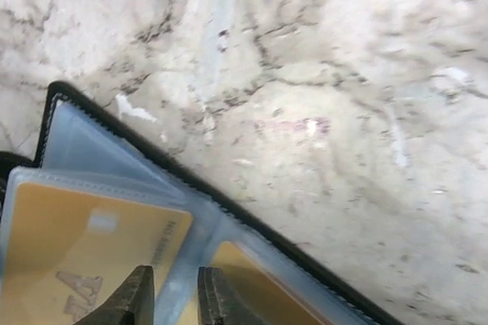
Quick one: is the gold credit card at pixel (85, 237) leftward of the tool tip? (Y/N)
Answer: Y.
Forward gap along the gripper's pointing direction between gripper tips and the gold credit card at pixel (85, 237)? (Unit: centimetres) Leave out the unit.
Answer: 1.2
